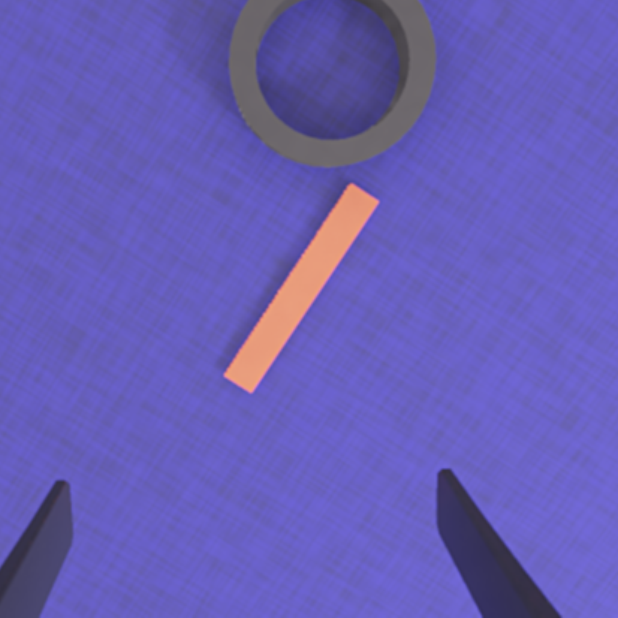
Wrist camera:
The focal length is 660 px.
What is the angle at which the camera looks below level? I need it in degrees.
78°
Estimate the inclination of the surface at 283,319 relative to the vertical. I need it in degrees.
90°
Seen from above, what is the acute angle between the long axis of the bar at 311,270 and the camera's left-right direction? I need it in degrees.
56°
